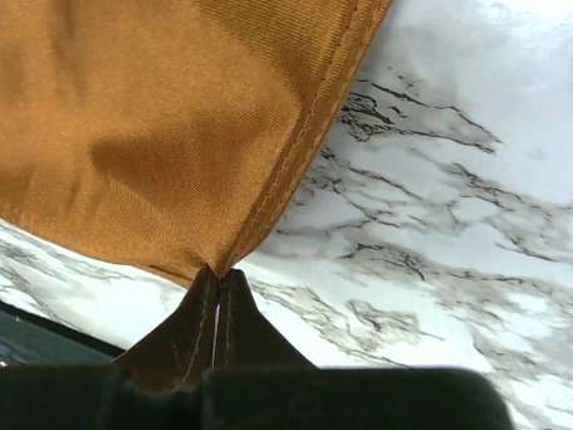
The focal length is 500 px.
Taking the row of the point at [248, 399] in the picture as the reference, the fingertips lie above it.
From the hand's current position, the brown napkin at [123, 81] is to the left.
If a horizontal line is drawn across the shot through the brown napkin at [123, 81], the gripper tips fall below it.
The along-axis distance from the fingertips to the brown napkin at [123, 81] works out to 27 millimeters.
